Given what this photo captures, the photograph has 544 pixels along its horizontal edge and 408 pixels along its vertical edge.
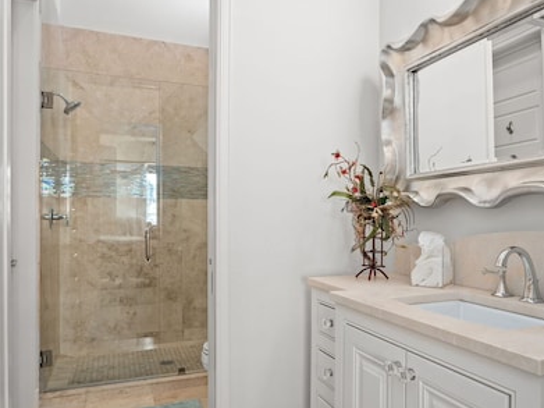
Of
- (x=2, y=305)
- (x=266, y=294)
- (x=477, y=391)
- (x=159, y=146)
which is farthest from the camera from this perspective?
(x=159, y=146)

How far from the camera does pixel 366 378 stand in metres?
1.26

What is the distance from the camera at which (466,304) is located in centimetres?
141

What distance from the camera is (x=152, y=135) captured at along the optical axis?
3.42 m

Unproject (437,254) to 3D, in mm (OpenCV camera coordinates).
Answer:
(622, 188, 1558)

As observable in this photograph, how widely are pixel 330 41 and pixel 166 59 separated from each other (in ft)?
6.30

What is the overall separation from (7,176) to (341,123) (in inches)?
55.3

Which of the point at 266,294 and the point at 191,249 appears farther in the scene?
the point at 191,249

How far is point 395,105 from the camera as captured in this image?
1936 mm

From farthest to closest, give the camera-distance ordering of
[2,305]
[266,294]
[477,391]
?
[266,294] > [2,305] > [477,391]

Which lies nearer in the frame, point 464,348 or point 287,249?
point 464,348

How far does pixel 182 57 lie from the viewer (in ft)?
11.6

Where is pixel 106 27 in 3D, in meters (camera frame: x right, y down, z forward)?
(-1.28, -1.37, 3.37)

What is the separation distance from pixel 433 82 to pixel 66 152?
8.48 ft

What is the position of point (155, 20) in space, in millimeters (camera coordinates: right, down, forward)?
(-933, -1471, 3474)

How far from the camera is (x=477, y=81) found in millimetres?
1549

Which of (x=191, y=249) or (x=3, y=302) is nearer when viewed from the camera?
(x=3, y=302)

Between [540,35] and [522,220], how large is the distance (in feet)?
1.92

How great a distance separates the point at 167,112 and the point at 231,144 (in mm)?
1845

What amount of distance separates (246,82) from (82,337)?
2395 millimetres

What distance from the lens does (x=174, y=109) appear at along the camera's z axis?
3.48 meters

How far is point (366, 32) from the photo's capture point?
2.08 metres

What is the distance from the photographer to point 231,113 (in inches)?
71.4
